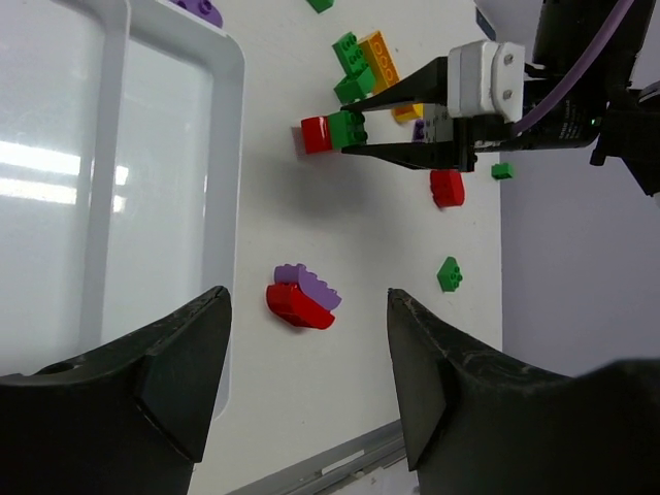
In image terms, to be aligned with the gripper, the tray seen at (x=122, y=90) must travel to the right.
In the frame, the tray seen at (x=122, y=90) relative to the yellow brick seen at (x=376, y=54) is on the left.
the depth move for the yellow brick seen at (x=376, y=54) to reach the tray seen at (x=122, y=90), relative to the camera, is closer
